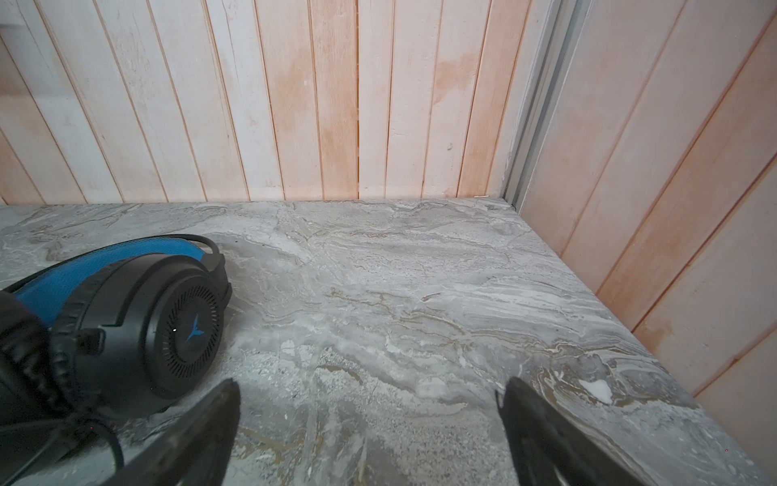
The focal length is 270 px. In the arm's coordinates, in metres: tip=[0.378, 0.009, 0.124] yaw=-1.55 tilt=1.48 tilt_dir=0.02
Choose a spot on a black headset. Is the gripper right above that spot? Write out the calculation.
Black headset: pixel (111, 322)
Where the gripper would land: below the picture
Gap right in the picture ≈ -0.138 m
Gap up in the picture ≈ 0.050 m
Picture right, in the arm's axes = (cos(yaw), sin(yaw)) = (cos(-1.55), sin(-1.55)) = (0.021, -1.000)
Picture up, in the arm's axes = (-sin(yaw), cos(yaw)) = (1.000, 0.021)
Move = gap right × picture right + gap up × picture up = -0.138 × (0.021, -1.000) + 0.050 × (1.000, 0.021) = (0.047, 0.139) m
Goal = tip + move = (0.378, 0.009) + (0.047, 0.139) = (0.425, 0.148) m
Length of the move = √(0.047² + 0.139²) = 0.147 m
Lined up (within 0.02 m)? 0.147 ≥ 0.02, so no
